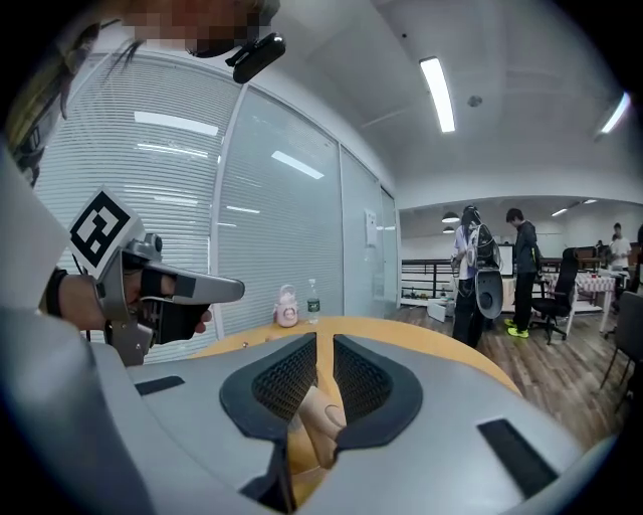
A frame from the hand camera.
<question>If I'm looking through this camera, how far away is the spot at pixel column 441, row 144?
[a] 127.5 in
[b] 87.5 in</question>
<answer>b</answer>
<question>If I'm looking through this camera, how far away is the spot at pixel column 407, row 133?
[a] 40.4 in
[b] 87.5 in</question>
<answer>b</answer>
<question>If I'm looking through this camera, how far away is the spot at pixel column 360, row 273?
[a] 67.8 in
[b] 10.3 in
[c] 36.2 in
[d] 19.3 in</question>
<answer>a</answer>
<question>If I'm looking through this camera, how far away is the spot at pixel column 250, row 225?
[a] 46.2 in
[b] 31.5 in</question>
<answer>b</answer>
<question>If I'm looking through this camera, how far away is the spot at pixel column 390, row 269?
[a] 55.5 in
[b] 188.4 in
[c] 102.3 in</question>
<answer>c</answer>
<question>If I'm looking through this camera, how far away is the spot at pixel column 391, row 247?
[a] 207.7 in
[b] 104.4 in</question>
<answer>b</answer>
